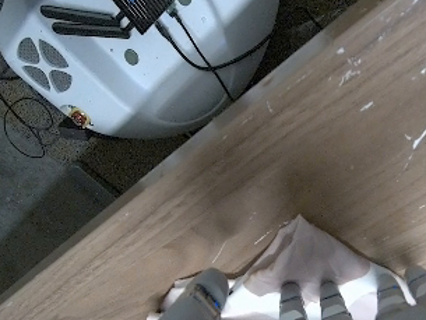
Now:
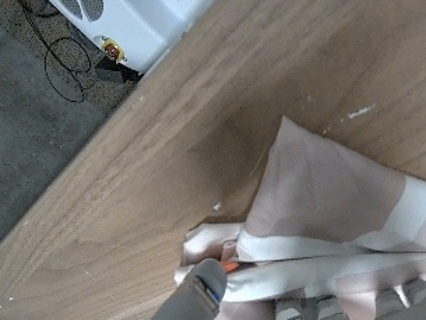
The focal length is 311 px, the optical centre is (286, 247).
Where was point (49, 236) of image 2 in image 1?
[30, 315]
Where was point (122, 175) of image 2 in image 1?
[103, 263]
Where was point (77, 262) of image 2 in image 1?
out of view
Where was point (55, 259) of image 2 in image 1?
out of view
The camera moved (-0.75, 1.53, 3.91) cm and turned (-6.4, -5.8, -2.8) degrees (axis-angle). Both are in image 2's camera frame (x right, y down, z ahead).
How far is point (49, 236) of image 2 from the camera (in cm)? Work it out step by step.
In image 1: (30, 315)
Lens distortion: small, but non-square pixels can throw off triangulation
Depth ≈ 18.5 cm
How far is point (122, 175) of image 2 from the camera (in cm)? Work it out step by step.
In image 1: (103, 263)
Lens distortion: small, but non-square pixels can throw off triangulation
Depth ≈ 14.9 cm
